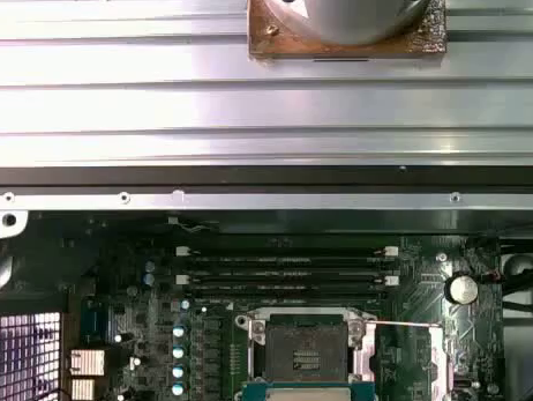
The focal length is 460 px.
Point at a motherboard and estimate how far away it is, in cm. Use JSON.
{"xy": [195, 313], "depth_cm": 33.6}
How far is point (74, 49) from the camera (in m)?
0.373
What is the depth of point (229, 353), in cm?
33.4
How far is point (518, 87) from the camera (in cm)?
36.3
